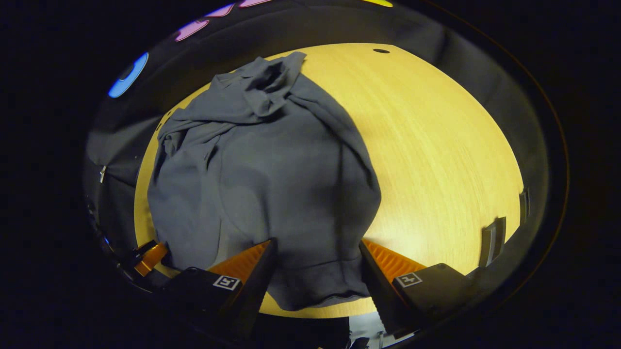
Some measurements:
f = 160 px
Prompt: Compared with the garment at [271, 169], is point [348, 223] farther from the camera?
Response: no

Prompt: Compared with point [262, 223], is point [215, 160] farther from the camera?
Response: yes

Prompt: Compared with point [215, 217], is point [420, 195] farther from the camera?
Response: no

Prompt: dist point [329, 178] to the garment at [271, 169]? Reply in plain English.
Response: My estimate is 6.4 centimetres.

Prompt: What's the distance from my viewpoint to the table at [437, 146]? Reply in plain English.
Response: The depth is 15.3 centimetres.

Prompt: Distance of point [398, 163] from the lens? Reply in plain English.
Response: 15.8 centimetres or so.

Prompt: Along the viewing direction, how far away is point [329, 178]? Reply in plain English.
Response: Its depth is about 16.1 centimetres.

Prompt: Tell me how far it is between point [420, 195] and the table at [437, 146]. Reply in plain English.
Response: ~8.6 centimetres

